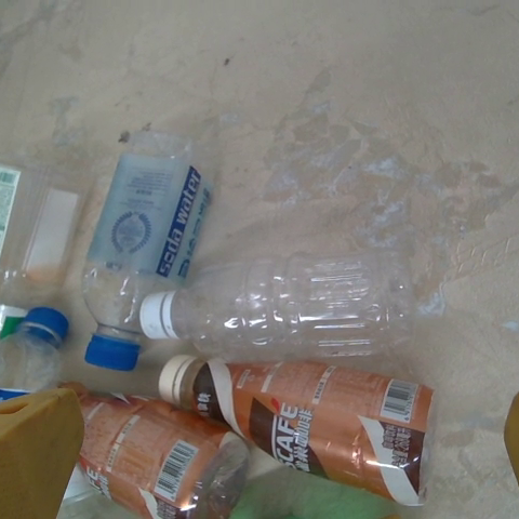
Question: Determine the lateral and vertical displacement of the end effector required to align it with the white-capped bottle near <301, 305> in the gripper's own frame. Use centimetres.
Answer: right: 0.3 cm, then down: 5.3 cm

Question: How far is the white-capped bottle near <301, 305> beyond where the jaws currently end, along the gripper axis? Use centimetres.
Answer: 12.2 cm

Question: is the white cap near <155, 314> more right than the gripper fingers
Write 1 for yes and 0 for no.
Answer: 0

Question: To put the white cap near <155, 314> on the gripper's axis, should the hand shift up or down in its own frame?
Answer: down

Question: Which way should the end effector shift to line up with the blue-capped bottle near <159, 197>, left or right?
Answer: left

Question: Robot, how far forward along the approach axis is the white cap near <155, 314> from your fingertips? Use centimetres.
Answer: 14.8 cm

